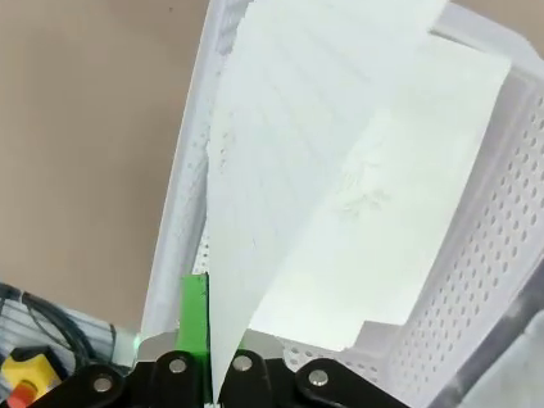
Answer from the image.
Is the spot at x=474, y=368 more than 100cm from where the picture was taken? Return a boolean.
True
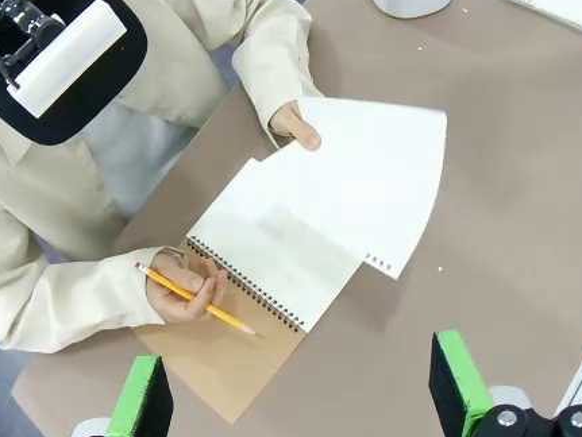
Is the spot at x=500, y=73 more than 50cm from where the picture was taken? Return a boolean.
True
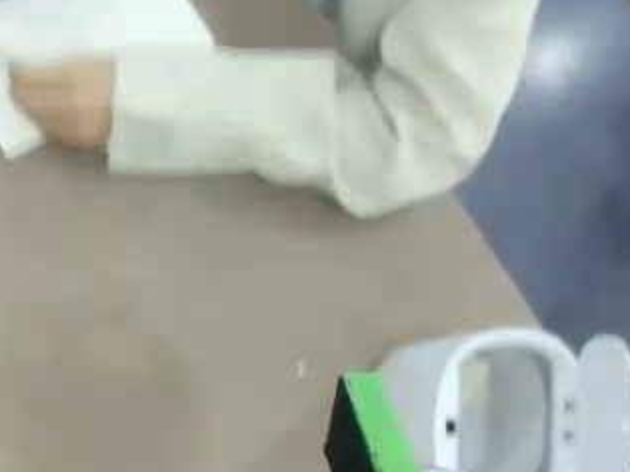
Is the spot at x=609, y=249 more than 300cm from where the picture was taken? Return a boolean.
False
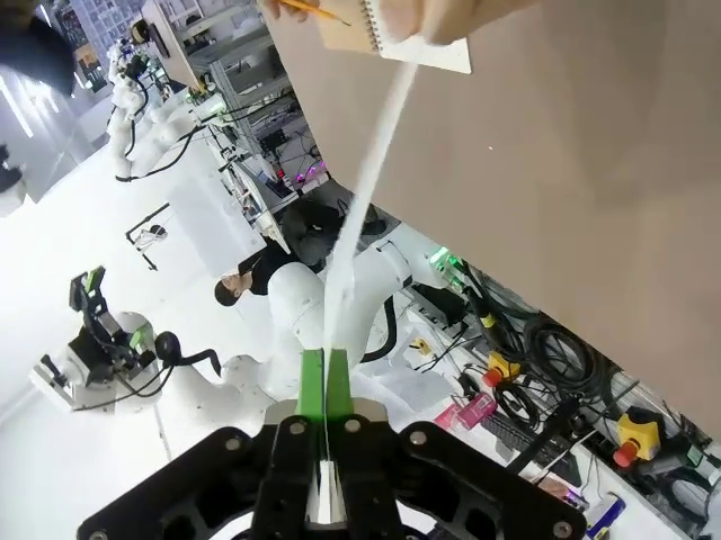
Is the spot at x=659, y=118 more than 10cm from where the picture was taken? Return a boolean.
True
